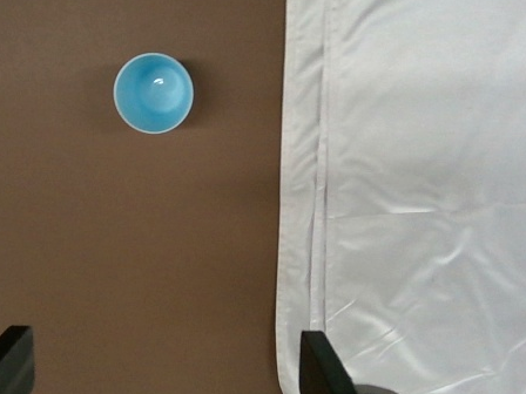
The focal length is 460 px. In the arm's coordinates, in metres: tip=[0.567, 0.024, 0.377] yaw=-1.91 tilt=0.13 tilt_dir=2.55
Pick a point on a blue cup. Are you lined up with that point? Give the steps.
Blue cup: pixel (154, 94)
Where the gripper would land: (197, 165)
Error right in the picture ≈ -0.046 m
Error up in the picture ≈ 0.083 m
Picture right, in the arm's axes = (cos(yaw), sin(yaw)) = (cos(-1.91), sin(-1.91)) = (-0.333, -0.943)
Picture up, in the arm's axes = (-sin(yaw), cos(yaw)) = (0.943, -0.333)
Move = error right * picture right + error up * picture up = -0.046 * (-0.333, -0.943) + 0.083 * (0.943, -0.333) = (0.094, 0.016) m
Goal = tip + move = (0.567, 0.024) + (0.094, 0.016) = (0.661, 0.040) m
Distance to move = sqrt(0.094^2 + 0.016^2) = 0.095 m
Lined up (within 0.02 m)? 0.095 >= 0.02, so no
